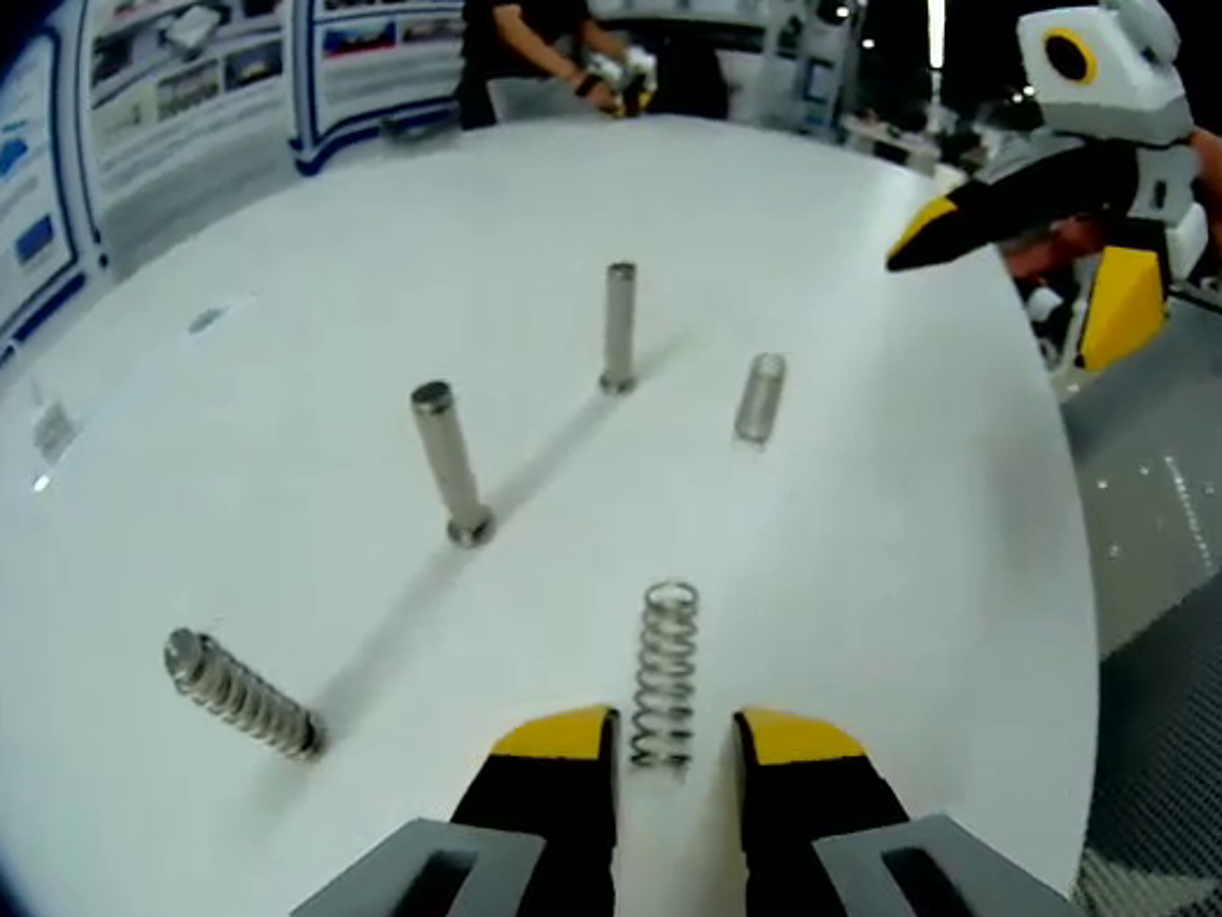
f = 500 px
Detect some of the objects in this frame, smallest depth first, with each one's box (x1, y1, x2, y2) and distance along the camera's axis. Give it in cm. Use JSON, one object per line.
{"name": "metal pin", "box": [410, 380, 494, 548], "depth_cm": 11.5}
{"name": "metal coil spring", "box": [630, 581, 700, 768], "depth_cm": 11.6}
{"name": "metal pin", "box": [599, 261, 637, 394], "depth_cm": 17.6}
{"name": "metal pin", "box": [735, 355, 786, 446], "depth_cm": 20.5}

